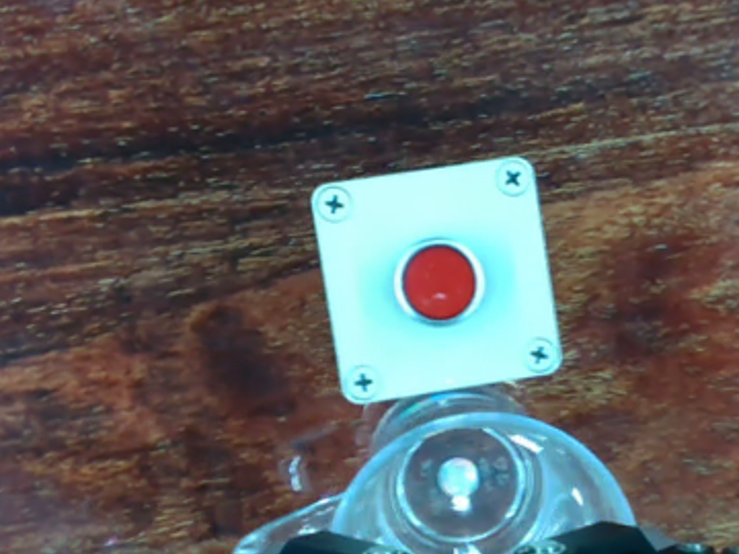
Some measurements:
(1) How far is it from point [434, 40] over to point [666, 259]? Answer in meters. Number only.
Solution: 0.14
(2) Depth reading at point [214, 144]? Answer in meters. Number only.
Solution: 0.39
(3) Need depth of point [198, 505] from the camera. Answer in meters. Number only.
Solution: 0.40
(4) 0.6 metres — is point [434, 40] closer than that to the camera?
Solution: yes
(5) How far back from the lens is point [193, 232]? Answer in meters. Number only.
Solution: 0.39
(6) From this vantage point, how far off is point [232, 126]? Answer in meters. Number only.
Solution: 0.39
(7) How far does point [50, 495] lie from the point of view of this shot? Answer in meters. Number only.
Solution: 0.40
